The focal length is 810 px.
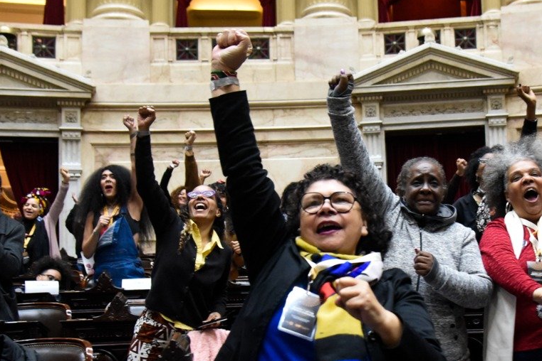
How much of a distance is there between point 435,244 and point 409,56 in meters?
8.73

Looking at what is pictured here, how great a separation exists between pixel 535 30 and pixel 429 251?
9239 millimetres

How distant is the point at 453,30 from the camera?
1215 cm

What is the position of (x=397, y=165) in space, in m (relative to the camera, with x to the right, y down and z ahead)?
(1.92, -0.24, 12.26)

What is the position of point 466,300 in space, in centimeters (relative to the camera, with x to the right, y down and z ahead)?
(75, 46, 302)

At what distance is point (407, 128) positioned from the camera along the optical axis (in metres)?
11.9

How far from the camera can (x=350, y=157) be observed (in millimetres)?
2849

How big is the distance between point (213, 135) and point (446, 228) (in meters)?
9.27

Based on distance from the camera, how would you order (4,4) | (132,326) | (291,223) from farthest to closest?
(4,4) > (132,326) > (291,223)

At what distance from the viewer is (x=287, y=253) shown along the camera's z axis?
1979 millimetres

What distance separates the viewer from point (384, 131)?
1193 centimetres

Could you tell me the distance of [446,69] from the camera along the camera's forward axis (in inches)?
457

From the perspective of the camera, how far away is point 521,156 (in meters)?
3.46

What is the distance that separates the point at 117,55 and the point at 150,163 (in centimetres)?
893

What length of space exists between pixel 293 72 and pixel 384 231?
1036 centimetres

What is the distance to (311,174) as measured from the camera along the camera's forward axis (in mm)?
2164

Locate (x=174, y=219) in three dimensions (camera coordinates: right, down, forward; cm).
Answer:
(-46, 20, 401)

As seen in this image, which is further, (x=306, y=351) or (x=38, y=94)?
(x=38, y=94)

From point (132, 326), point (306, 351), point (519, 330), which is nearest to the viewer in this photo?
point (306, 351)

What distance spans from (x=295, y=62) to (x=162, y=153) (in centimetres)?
241

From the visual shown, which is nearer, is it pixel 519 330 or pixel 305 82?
pixel 519 330

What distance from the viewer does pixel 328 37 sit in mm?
12311

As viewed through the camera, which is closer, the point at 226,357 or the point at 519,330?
the point at 226,357
